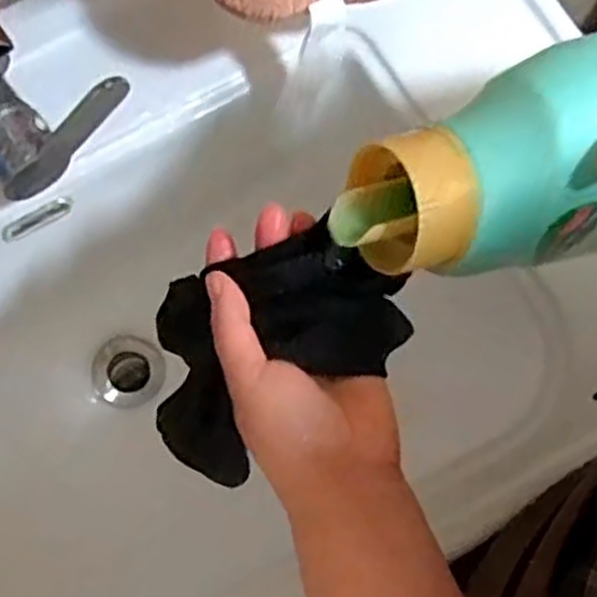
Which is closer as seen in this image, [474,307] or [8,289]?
[474,307]

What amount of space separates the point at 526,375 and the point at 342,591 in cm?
25.6

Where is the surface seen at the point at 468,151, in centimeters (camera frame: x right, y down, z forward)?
(7.2, -6.0, 35.9)

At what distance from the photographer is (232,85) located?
0.605 meters

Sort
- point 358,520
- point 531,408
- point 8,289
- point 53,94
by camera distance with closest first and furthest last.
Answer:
1. point 358,520
2. point 531,408
3. point 53,94
4. point 8,289

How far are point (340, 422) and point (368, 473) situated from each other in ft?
0.090

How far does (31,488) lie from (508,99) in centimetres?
46.6

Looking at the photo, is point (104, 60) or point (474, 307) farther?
point (104, 60)

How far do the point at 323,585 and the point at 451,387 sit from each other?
0.224 metres

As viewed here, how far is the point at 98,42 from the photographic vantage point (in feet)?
1.968

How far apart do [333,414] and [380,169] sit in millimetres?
111

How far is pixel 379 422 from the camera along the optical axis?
1.222 ft

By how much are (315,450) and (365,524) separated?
3.9 cm

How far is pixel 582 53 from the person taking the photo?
0.341 m

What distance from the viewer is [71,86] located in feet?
1.979

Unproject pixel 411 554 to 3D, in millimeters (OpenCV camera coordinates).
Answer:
(48, 109, 329)

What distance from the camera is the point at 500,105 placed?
0.352m

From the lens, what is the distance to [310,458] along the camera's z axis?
13.43 inches

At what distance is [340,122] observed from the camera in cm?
62.5

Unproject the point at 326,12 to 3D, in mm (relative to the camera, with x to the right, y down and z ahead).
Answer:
(17, -175, 544)

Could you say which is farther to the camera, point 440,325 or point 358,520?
point 440,325

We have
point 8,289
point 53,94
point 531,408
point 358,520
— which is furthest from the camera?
point 8,289

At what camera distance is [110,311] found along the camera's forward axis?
2.392 ft
